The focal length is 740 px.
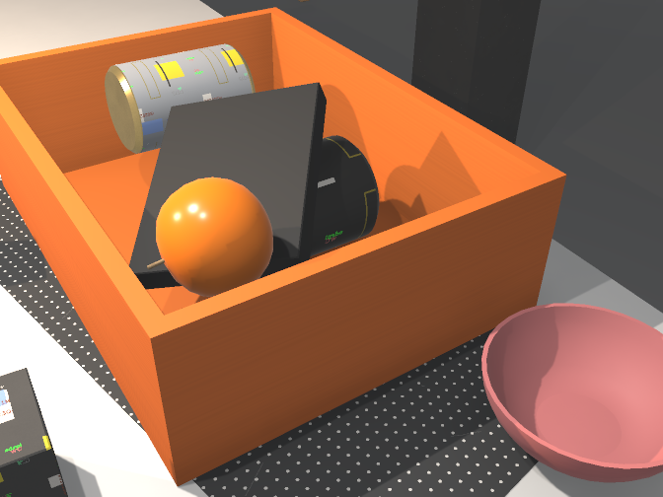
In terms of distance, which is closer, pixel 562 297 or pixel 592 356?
pixel 592 356

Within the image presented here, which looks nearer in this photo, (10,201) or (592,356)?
(592,356)

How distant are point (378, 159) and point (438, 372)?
0.765 ft

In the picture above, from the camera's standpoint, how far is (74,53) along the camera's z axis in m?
0.667

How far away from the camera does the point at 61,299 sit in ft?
1.886

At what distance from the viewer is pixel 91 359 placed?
1.716 feet

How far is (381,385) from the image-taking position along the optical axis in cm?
50.6

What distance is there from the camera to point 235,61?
63.2 centimetres

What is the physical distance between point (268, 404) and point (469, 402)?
138 millimetres

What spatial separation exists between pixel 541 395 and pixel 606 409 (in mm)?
43

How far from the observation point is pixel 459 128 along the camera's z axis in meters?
0.563

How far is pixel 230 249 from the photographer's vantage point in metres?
0.411

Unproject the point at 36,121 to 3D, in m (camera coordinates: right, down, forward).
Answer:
(-0.269, -0.116, 0.680)

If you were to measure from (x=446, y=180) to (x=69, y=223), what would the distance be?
0.960 ft

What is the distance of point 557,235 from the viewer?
201.7 cm

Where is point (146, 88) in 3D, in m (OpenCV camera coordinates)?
(-0.148, -0.128, 0.593)

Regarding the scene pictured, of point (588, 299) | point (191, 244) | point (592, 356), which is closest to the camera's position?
point (191, 244)
